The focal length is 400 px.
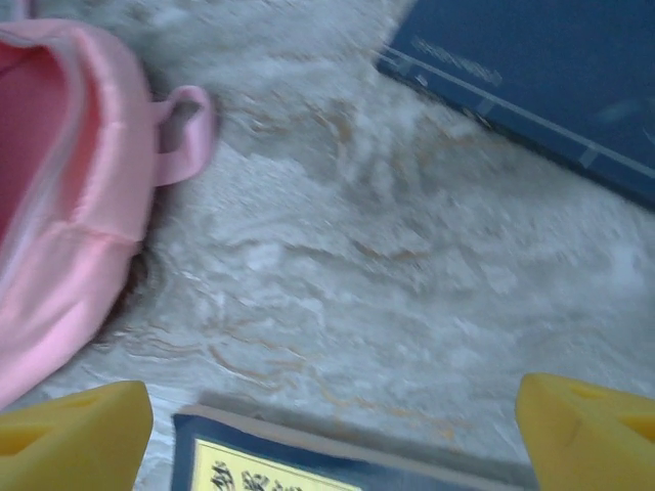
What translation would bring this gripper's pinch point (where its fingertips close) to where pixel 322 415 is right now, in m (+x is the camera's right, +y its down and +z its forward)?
(-0.004, 0.048, 0.101)

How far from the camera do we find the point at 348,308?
0.201 meters

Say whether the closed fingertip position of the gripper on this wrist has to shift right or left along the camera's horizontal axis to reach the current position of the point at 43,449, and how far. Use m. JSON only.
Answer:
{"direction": "left", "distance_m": 0.046}

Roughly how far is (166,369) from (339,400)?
11.4cm

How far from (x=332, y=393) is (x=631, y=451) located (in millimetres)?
148

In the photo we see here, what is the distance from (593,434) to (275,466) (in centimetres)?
15.5

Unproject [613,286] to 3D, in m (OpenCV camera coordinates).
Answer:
(0.113, 0.016, 0.157)

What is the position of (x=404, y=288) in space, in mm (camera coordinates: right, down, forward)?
(36, 21, 192)

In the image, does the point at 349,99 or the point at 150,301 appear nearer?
the point at 349,99

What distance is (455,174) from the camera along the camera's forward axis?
0.193 meters

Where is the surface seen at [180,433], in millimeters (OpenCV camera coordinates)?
(-78, 99, 209)

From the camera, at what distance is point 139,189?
0.760 feet

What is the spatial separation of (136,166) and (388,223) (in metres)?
0.147

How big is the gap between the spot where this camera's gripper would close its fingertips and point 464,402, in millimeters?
101

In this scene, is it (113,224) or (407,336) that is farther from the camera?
(113,224)

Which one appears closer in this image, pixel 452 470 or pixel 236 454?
pixel 452 470

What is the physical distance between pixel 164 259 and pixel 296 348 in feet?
0.374

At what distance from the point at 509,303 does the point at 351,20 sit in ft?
0.612

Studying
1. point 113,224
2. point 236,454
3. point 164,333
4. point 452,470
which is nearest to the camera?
point 452,470

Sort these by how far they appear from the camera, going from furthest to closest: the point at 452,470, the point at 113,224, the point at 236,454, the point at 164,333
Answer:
the point at 164,333 > the point at 113,224 > the point at 236,454 > the point at 452,470

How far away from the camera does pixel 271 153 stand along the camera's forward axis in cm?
24.3

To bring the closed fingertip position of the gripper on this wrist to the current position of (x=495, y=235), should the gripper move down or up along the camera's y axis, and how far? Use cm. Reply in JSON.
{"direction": "up", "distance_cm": 4.0}

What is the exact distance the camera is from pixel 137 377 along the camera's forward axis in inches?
9.77

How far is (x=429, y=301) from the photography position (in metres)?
0.186

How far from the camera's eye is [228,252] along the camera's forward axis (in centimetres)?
24.0

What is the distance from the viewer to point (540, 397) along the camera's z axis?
0.084 metres

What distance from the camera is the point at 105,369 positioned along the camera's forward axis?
26.1 cm
